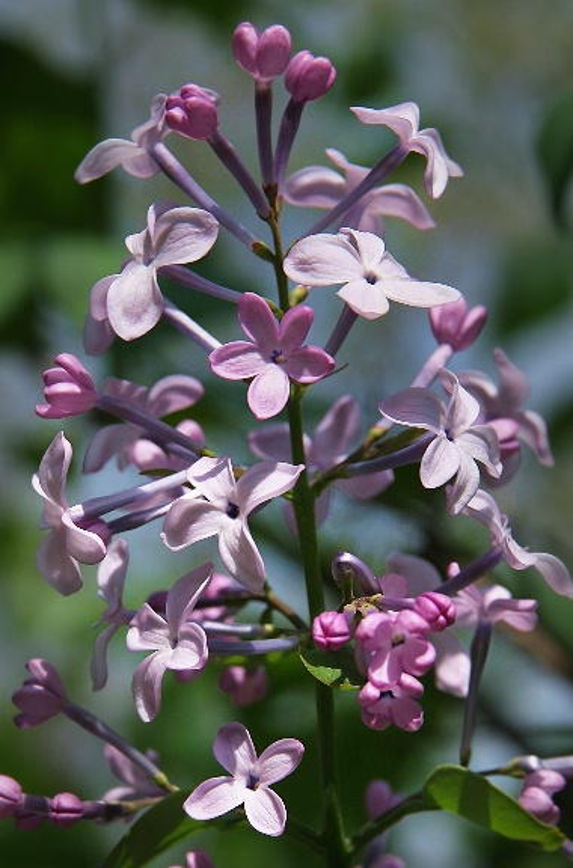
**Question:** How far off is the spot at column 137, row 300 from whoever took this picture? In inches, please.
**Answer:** It's roughly 9.0 inches from the lens.

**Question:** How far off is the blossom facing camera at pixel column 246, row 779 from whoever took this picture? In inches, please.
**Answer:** It's roughly 8.8 inches from the lens.

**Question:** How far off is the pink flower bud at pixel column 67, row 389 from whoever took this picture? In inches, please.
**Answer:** It's roughly 9.3 inches from the lens.

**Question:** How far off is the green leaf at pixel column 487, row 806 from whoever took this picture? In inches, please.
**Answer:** It's roughly 9.0 inches from the lens.

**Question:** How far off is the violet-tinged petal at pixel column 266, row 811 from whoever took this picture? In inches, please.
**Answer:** It's roughly 8.7 inches from the lens.

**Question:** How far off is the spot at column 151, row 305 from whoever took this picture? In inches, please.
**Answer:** It's roughly 9.1 inches from the lens.

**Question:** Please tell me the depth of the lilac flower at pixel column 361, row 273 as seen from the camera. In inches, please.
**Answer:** Looks like 8.9 inches.

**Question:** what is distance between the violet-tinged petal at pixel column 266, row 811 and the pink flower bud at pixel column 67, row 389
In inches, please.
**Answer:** I'd say 2.2 inches.

